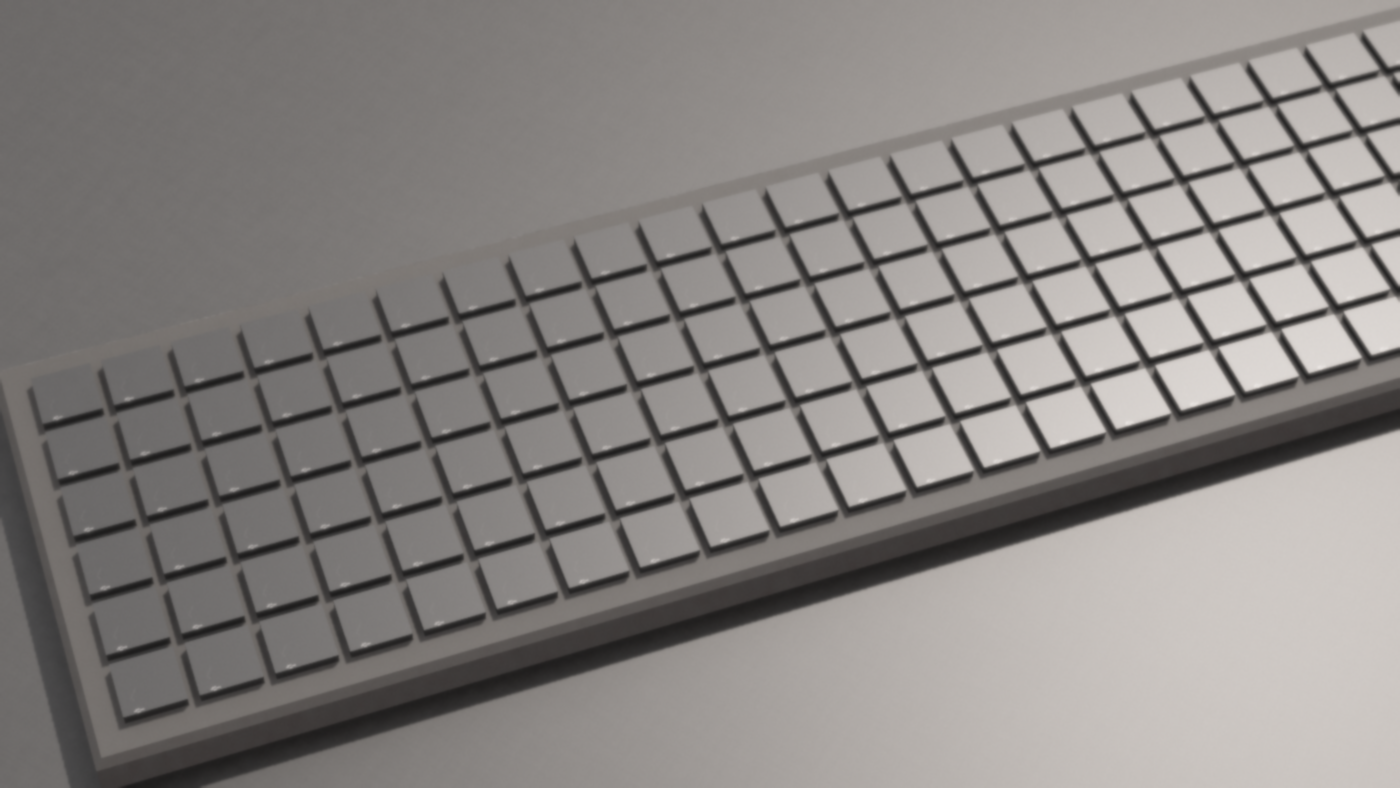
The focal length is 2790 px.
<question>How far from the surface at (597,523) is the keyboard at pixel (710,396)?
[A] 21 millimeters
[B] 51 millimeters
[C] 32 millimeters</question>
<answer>B</answer>
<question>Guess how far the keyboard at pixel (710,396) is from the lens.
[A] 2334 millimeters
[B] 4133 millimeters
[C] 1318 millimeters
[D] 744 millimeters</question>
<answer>D</answer>
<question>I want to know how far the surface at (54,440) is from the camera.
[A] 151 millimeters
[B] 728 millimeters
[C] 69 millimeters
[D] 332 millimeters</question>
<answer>B</answer>
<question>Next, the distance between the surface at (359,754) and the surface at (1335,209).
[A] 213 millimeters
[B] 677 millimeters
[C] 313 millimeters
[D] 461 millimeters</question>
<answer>C</answer>
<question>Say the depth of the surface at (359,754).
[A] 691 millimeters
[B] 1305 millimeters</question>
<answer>A</answer>
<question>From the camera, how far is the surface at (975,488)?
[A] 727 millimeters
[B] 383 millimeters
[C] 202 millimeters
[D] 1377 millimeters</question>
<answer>A</answer>
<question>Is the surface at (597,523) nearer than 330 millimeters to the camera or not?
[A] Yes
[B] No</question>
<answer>B</answer>
